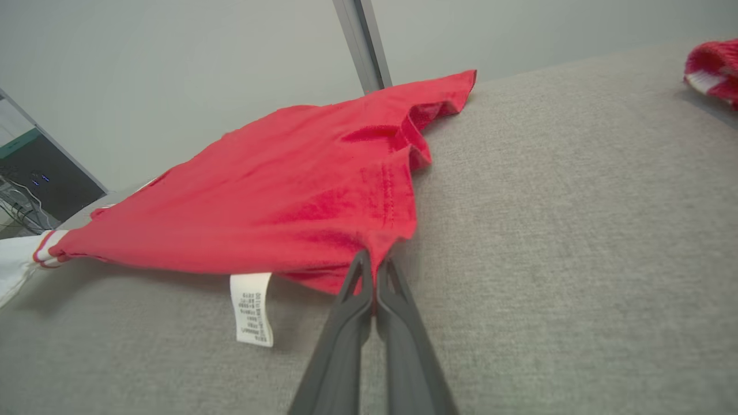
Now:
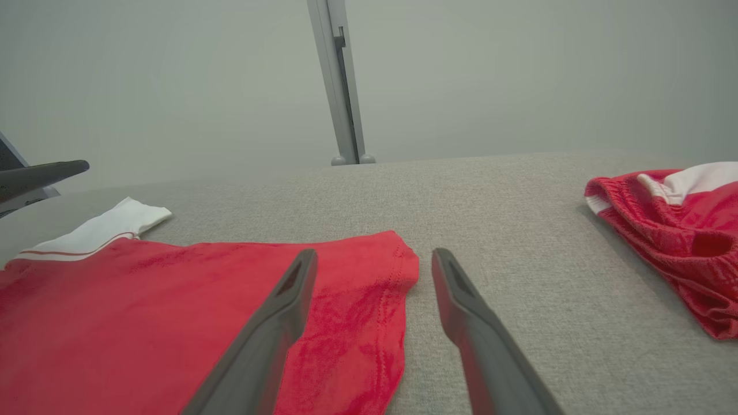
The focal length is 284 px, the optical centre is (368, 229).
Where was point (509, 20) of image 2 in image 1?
out of view
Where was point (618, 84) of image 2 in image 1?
out of view
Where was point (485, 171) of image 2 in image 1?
[543, 80]
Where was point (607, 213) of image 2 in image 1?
[721, 88]
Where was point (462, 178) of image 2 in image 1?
[516, 92]
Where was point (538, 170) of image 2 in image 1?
[613, 66]
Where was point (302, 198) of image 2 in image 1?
hidden
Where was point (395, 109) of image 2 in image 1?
[425, 48]
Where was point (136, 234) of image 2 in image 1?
hidden
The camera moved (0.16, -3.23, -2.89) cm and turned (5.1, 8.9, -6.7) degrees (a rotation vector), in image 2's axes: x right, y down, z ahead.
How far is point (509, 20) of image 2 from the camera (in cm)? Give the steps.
Same point in image 1: out of view, so can't triangulate
Estimated depth ≈ 50.5 cm
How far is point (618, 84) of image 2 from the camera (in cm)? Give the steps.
Same point in image 1: out of view, so can't triangulate
Estimated depth ≈ 54.5 cm
